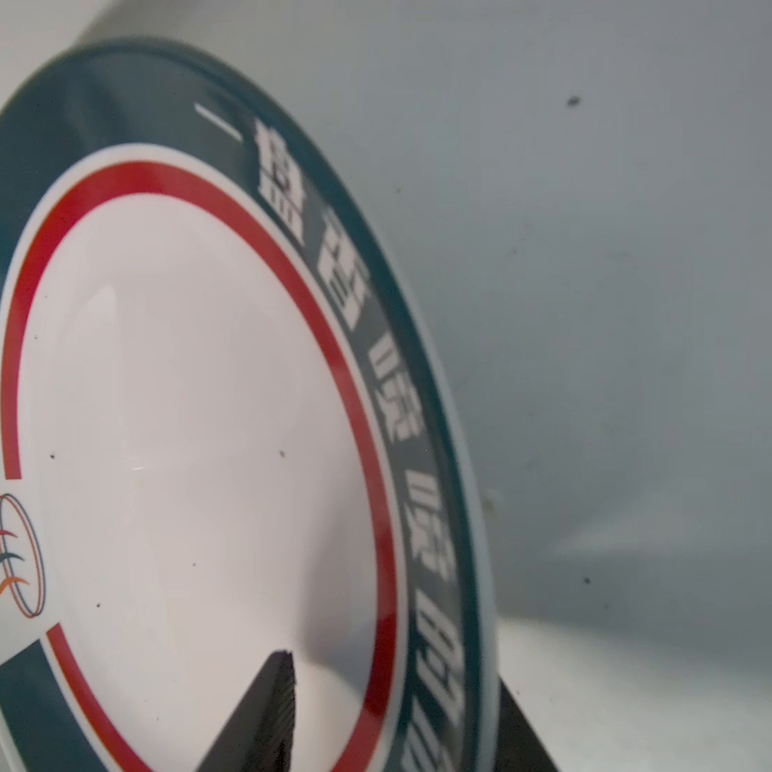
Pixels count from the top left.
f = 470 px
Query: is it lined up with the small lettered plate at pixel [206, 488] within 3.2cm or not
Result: No.
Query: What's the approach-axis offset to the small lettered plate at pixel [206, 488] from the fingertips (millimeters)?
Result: About 30mm.
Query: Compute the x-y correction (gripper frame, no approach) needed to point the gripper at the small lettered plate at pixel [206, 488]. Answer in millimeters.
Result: Left 38mm, then up 22mm.
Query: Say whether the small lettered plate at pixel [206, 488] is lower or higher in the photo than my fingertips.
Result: Higher.
